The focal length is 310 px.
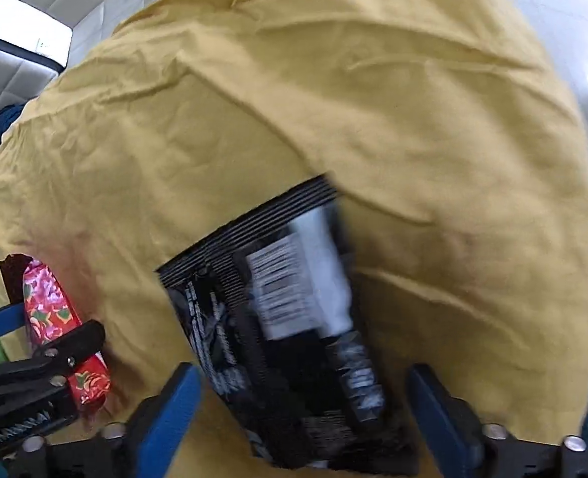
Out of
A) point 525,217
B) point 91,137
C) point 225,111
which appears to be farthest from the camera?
point 91,137

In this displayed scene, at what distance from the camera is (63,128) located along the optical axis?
148 mm

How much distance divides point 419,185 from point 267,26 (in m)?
0.093

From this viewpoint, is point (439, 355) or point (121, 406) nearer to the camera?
point (439, 355)

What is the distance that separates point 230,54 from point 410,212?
0.338 feet

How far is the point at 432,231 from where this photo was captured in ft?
0.310

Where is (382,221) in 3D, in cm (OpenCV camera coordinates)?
(2.9, -0.6, 10.0)

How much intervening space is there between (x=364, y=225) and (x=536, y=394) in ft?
0.332

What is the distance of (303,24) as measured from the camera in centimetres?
10.5

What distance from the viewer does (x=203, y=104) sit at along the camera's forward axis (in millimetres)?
122

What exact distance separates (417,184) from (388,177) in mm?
10

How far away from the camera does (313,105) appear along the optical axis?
109 millimetres

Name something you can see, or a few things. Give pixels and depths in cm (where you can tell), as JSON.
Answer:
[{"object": "black snack bag", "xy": [290, 335]}, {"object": "red bag", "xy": [54, 315], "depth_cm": 14.5}]

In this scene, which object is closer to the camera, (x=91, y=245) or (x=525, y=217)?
(x=525, y=217)

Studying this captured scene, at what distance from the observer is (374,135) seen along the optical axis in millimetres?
99

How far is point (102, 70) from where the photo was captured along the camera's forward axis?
0.142 metres

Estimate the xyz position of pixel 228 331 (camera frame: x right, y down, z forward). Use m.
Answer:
(-0.024, 0.034, 0.109)

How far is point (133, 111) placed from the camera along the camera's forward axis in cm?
13.5
